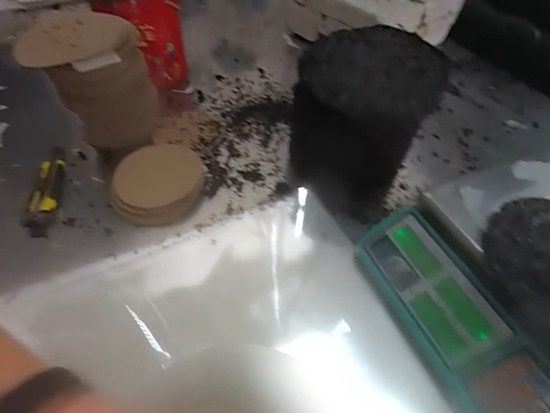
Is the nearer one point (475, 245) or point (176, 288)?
point (475, 245)

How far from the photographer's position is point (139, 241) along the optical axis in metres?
0.48

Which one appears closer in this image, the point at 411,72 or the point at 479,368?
the point at 479,368

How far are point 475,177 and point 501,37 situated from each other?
3.789 feet

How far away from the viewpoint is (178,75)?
72.6 centimetres

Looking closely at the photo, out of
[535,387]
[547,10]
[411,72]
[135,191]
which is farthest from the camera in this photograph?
[547,10]

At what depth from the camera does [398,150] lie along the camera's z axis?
1.658 ft

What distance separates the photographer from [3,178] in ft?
1.81

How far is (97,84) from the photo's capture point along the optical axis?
1.677 feet

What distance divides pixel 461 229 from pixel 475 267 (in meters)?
0.05

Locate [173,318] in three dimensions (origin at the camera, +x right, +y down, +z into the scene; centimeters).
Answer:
(-14.4, 16.0, 46.6)

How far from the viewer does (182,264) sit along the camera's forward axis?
47.9 centimetres

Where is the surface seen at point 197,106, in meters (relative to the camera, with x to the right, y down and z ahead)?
(-0.166, -0.212, 0.697)

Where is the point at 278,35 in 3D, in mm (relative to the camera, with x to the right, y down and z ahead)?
(10, -533, 1023)

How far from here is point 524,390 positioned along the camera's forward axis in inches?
12.74

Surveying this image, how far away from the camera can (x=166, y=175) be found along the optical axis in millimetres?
555

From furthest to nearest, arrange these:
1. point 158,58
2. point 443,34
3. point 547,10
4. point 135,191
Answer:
point 547,10 → point 443,34 → point 158,58 → point 135,191

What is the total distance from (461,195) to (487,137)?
349 millimetres

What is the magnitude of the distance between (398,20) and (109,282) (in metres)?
0.80

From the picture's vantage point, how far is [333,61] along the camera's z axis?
0.48m

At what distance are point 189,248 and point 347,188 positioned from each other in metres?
0.27

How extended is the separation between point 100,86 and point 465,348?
2.017 ft

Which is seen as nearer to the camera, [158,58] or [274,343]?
[274,343]
